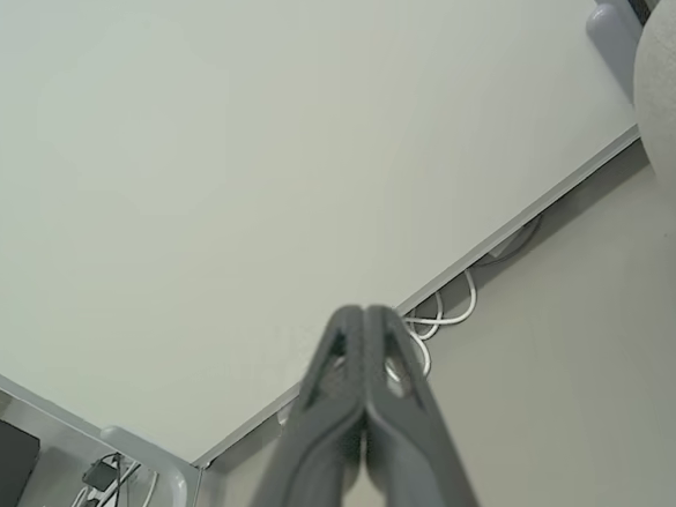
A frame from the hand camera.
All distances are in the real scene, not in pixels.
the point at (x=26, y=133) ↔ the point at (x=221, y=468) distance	70.3 centimeters
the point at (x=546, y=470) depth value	59.4 centimeters
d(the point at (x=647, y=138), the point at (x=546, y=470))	36.9 centimeters
